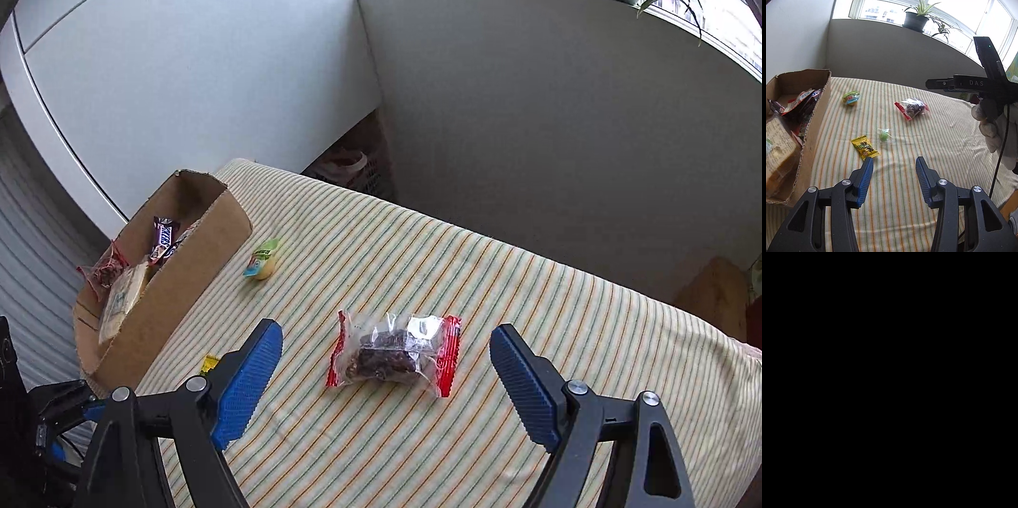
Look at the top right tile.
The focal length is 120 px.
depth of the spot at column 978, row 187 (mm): 58
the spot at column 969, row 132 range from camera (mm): 305
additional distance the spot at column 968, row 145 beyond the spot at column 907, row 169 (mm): 84
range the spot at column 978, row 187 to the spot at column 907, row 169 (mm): 132
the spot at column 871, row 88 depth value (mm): 306
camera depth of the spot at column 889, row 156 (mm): 191
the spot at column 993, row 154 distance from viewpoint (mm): 269
